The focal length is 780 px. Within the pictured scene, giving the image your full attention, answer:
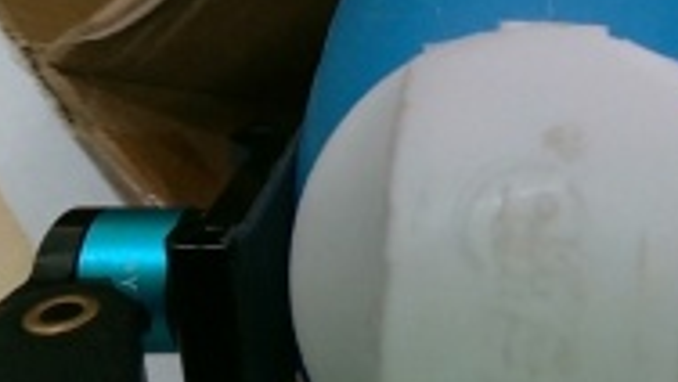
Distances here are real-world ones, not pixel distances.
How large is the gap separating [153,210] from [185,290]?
0.48 inches

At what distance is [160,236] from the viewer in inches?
3.32

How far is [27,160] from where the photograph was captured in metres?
0.316

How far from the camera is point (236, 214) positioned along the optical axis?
0.084m

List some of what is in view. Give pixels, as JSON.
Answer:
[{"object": "white cap", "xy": [542, 297]}]

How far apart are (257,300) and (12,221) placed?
0.271 metres

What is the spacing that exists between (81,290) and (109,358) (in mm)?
11

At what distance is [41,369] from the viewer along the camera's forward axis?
0.221 ft

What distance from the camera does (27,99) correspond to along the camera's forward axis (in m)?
0.315

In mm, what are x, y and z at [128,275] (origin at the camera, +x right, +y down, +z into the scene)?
(-21, 8, 83)

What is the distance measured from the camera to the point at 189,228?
81 millimetres

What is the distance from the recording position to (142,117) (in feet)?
0.446

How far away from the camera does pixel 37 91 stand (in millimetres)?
314

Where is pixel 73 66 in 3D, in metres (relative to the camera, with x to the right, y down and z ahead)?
(-0.039, -0.019, 0.122)
